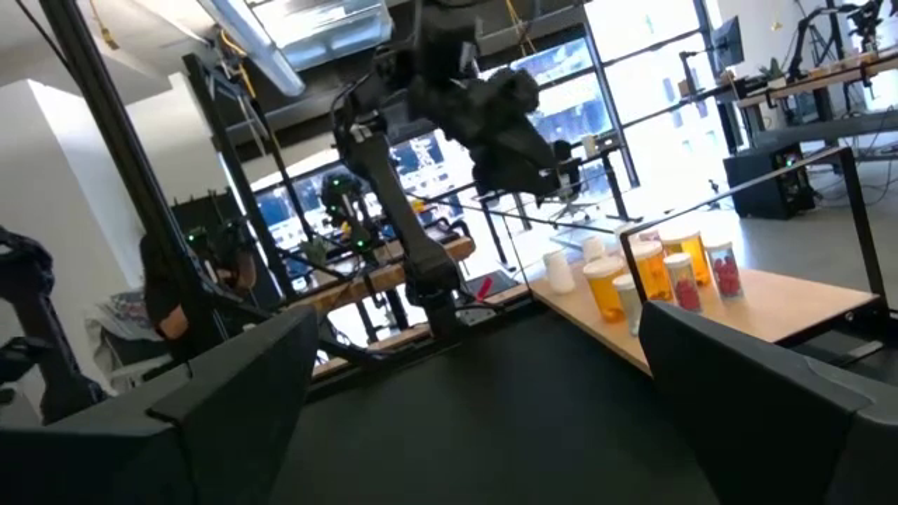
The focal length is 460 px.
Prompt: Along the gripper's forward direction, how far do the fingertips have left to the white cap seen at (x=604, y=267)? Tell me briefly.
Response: Roughly 38.9 cm.

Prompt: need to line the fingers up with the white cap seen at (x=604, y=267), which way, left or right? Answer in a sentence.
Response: The answer is right.

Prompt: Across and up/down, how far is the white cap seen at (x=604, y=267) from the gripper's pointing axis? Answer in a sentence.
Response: It's 16.9 cm right and 14.4 cm down.

